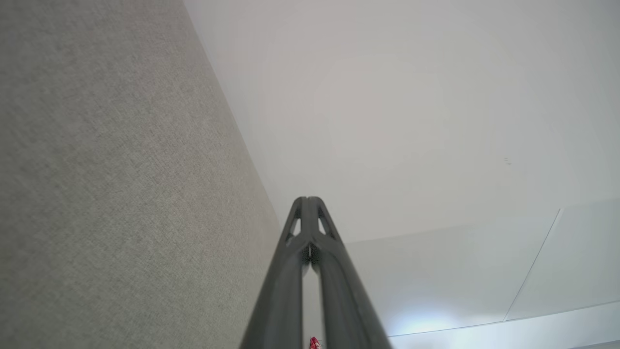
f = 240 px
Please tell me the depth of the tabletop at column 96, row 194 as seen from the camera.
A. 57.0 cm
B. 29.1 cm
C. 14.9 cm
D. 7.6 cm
C
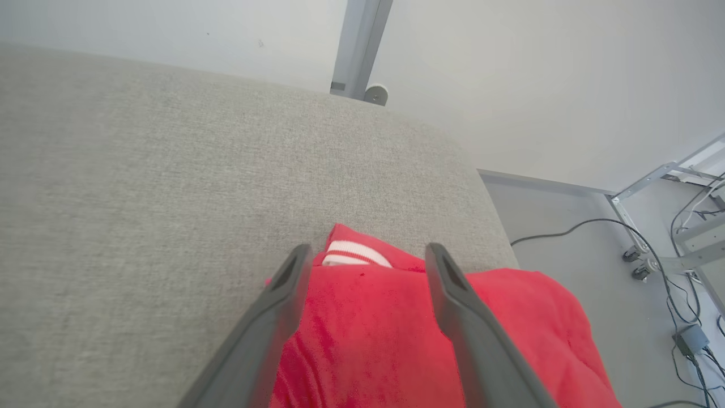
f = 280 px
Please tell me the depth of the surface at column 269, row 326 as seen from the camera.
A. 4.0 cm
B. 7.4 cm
B
